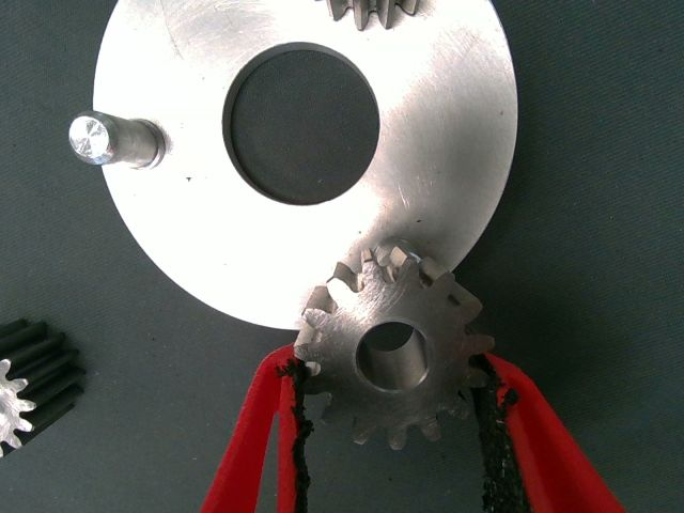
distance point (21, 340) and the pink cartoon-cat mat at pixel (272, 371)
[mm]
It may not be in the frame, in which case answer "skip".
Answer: skip
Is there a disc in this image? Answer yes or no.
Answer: Yes
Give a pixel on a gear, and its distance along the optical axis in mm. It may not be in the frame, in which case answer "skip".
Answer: (397, 357), 98mm
